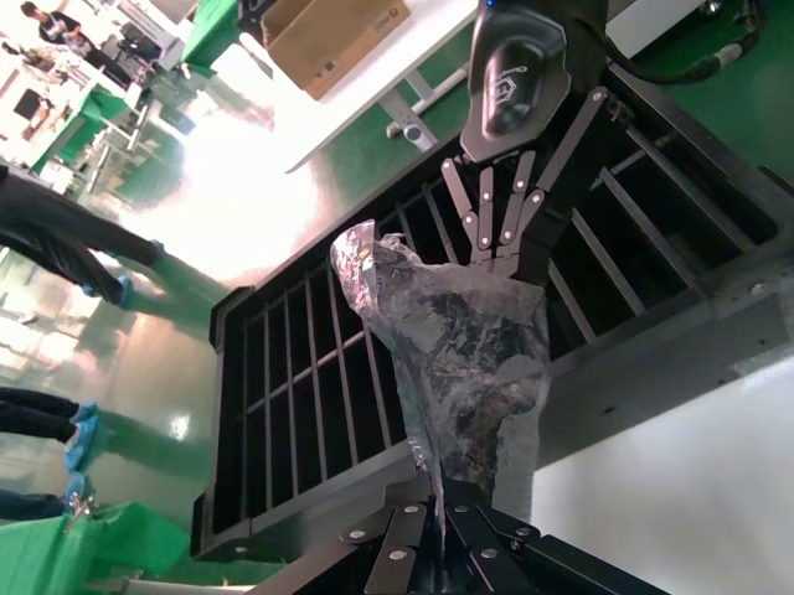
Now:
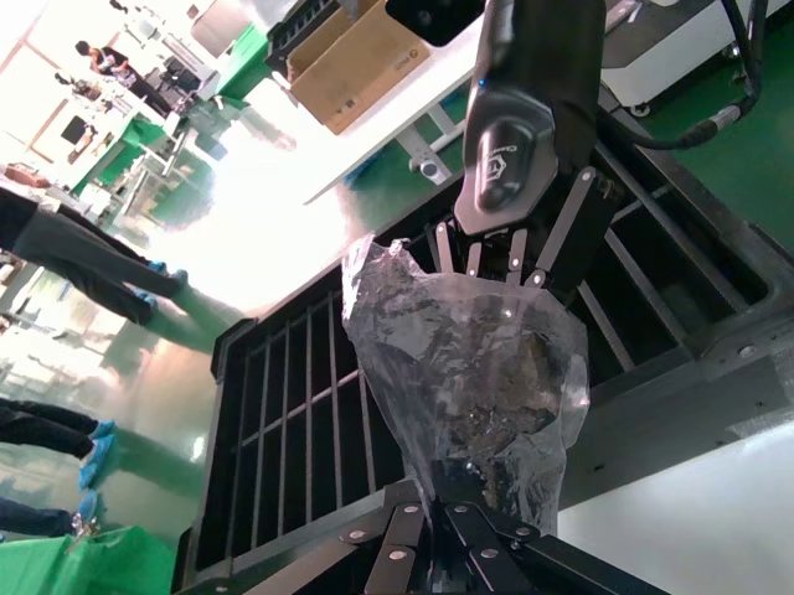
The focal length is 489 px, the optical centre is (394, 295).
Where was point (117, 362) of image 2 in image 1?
[93, 345]
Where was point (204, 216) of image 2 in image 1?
[175, 192]
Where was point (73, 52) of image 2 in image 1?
[20, 16]
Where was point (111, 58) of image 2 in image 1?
[61, 24]
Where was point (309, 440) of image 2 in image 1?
[318, 402]
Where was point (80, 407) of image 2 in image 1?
[57, 391]
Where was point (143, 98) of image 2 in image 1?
[100, 68]
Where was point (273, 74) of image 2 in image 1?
[241, 40]
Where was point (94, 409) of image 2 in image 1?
[73, 393]
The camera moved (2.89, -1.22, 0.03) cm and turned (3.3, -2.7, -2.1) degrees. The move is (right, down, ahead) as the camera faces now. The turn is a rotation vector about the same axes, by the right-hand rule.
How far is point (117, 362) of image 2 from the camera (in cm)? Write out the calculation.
Match in image 1: (93, 345)
Lens distortion: small
With the camera's turn undone = (93, 345) rotated by (-3.3, 2.7, 2.1) degrees = (120, 361)
Disparity in x = 120 - 117 = 3 px, too small to triangulate
Estimated depth ~ 349.1 cm
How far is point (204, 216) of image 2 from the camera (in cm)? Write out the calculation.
Match in image 1: (175, 192)
Lens distortion: small
With the camera's turn undone = (175, 192) rotated by (-3.3, 2.7, 2.1) degrees = (208, 216)
Disparity in x = 208 - 204 = 4 px, too small to triangulate
Estimated depth ~ 415.1 cm
